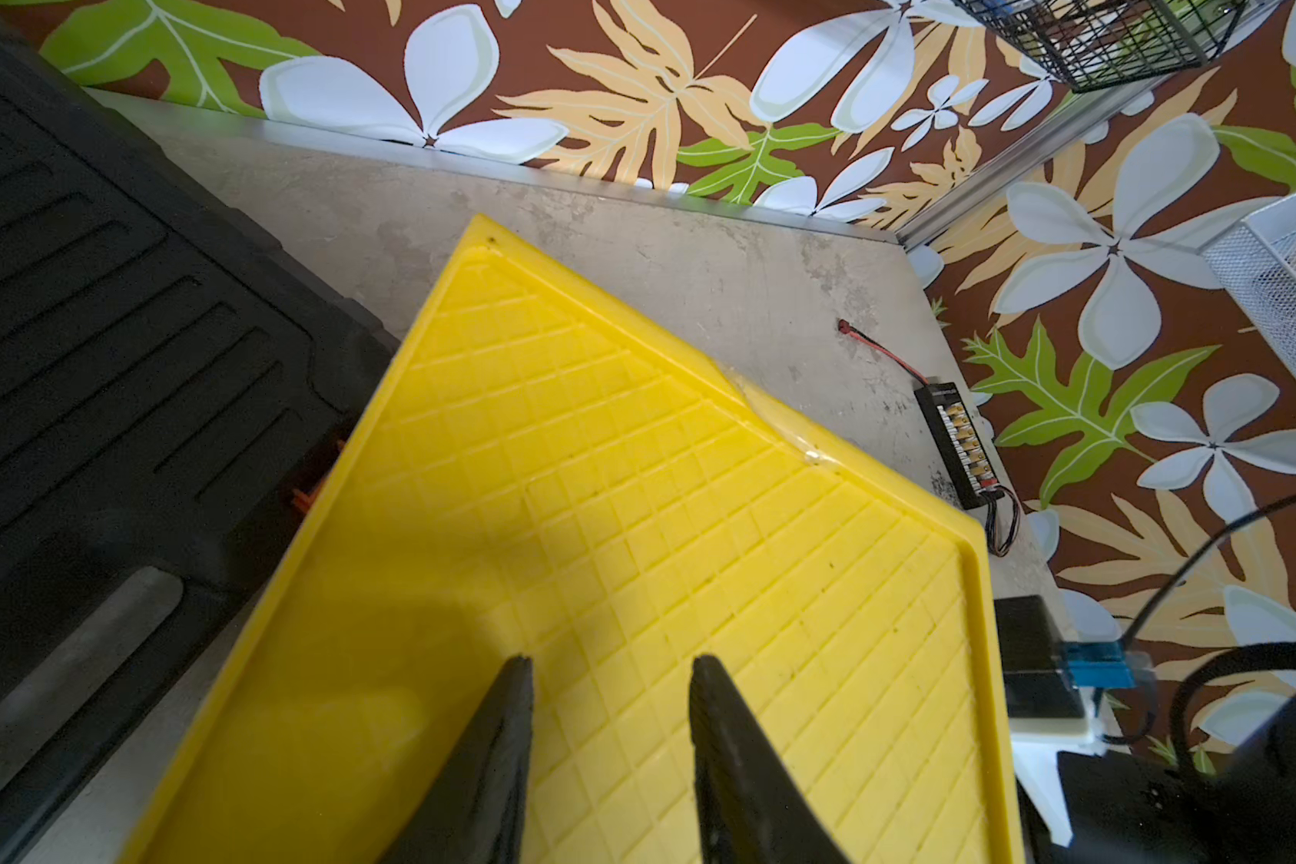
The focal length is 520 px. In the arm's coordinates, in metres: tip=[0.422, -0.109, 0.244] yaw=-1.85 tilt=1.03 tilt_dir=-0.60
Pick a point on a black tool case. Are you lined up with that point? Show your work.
Black tool case: at (133, 375)
Going straight down, the gripper lands at: (598, 686)
Error right in the image: about -0.137 m
Error up in the image: about 0.099 m
Image right, in the arm's axes = (cos(yaw), sin(yaw)) = (cos(-1.85), sin(-1.85)) = (-0.276, -0.961)
Image up, in the arm's axes = (-sin(yaw), cos(yaw)) = (0.961, -0.276)
Move = error right * image right + error up * image up = -0.137 * (-0.276, -0.961) + 0.099 * (0.961, -0.276) = (0.133, 0.104) m
Goal = tip + move = (0.422, -0.109) + (0.133, 0.104) = (0.555, -0.005) m
Length of the move = sqrt(0.133^2 + 0.104^2) = 0.169 m
Lined up (within 0.02 m)? 0.169 >= 0.02, so no
